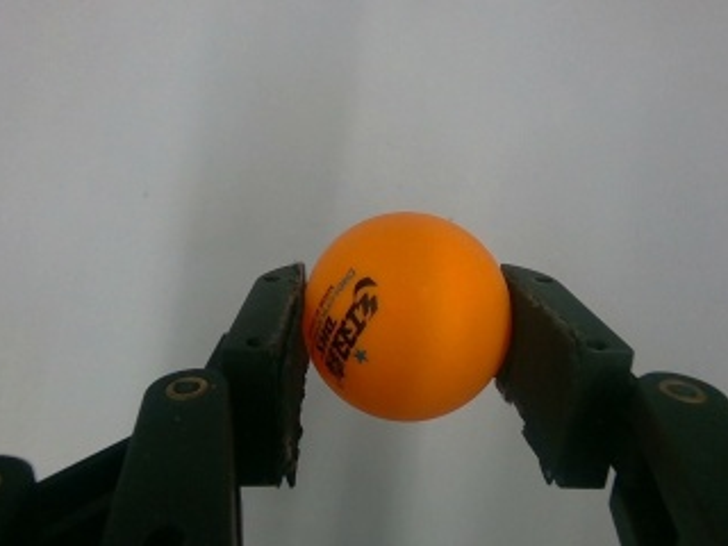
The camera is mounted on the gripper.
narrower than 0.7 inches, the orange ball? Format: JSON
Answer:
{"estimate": false}
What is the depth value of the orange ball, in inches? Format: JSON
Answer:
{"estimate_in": 2.9}
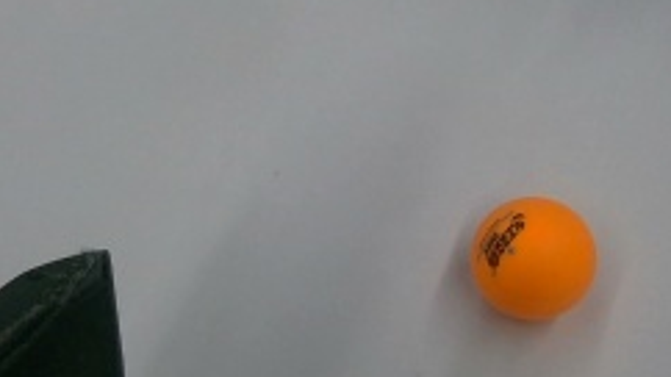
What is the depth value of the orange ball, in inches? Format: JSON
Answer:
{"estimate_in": 7.3}
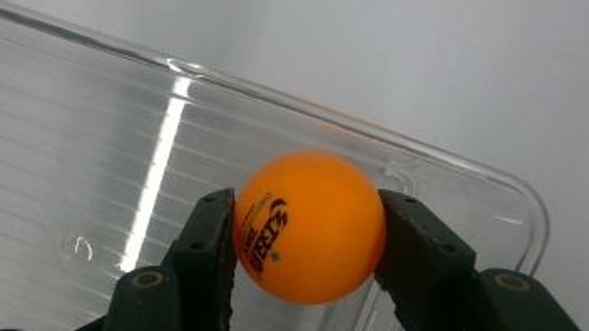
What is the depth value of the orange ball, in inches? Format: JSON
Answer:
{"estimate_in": 2.9}
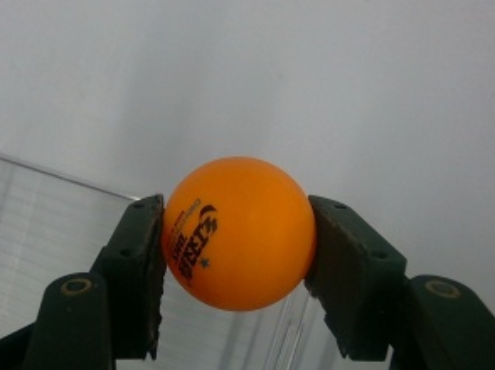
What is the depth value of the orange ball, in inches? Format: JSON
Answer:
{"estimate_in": 2.9}
